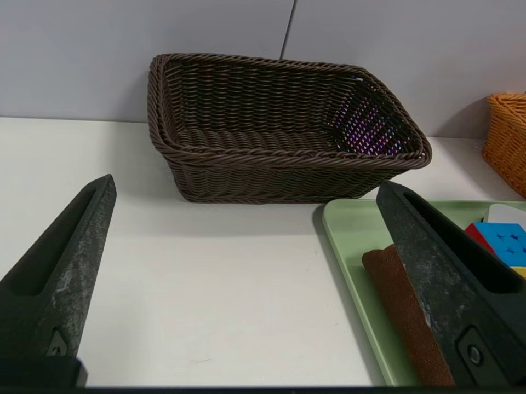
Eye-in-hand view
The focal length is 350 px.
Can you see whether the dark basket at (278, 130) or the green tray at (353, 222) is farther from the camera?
the dark basket
